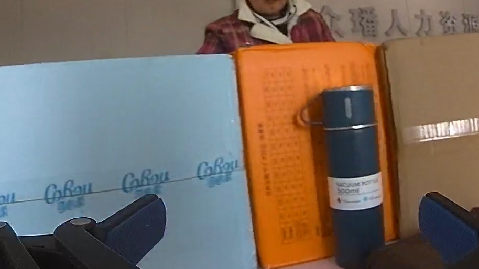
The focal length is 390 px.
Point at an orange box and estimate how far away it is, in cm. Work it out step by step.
Location: (282, 150)
Edge pixels: (305, 43), (333, 250)
Apparent size = sqrt((333 - 305)^2 + (250 - 43)^2) = 209 px
Actual size ≈ 28.4 cm
Distance = focal length * actual size / apparent size = 390 * 28.4 / 209 = 53.0 cm
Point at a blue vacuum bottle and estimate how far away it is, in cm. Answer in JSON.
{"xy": [353, 176], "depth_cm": 45.2}
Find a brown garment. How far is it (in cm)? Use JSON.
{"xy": [403, 260], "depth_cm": 37.0}
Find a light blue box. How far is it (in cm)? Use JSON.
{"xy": [52, 171], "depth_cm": 34.6}
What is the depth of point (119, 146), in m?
0.392
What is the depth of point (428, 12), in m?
5.151
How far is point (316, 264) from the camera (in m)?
0.482
